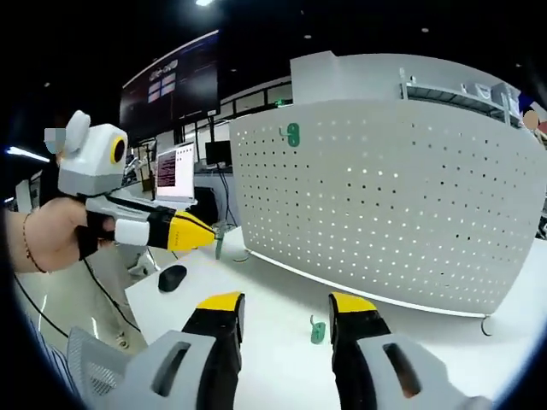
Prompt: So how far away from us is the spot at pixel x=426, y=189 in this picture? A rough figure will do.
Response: It's 0.21 metres away.

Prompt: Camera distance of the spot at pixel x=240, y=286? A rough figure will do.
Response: Estimated at 0.39 metres.

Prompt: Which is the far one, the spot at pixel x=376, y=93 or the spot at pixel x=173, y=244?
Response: The spot at pixel x=376, y=93 is the farther one.

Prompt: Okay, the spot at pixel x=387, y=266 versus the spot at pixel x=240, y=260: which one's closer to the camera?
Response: Closer: the spot at pixel x=387, y=266

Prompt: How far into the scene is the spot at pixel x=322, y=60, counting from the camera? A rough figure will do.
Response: I'd say 2.16 metres.

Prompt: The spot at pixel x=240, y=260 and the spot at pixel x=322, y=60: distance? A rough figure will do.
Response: The distance is about 3.19 metres.

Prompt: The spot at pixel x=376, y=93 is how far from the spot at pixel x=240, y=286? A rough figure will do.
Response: Just about 2.90 metres.

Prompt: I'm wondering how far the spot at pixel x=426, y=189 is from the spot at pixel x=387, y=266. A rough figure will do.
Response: Best guess: 0.16 metres.

